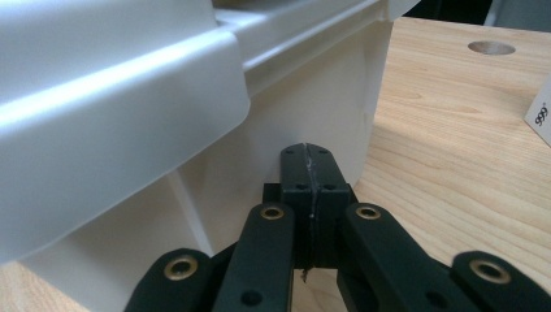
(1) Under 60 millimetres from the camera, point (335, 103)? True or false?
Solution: false
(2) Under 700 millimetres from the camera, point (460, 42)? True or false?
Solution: true
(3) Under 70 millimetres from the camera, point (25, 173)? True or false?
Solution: true
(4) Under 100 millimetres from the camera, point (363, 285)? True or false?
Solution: true
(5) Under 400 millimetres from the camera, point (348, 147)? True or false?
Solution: true
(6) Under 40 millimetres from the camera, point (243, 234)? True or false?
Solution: false
